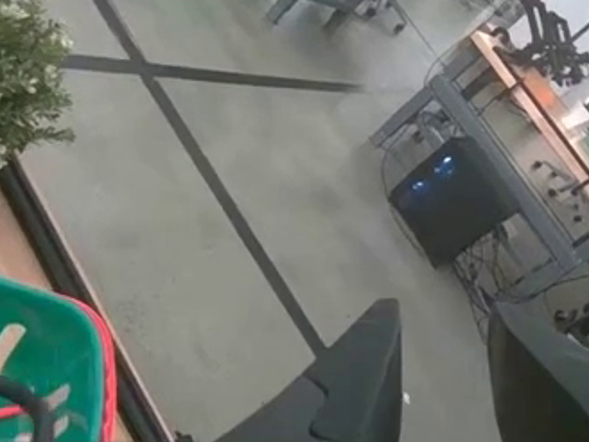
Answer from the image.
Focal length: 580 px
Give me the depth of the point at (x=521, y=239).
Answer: 3.21 meters
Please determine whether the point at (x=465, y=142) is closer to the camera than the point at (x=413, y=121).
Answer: yes
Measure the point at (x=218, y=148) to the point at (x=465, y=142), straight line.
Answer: 1.29 meters
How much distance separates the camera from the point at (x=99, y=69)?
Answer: 2.32 meters
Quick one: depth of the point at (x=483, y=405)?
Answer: 2.56 meters
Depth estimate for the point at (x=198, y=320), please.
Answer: 1.86 meters
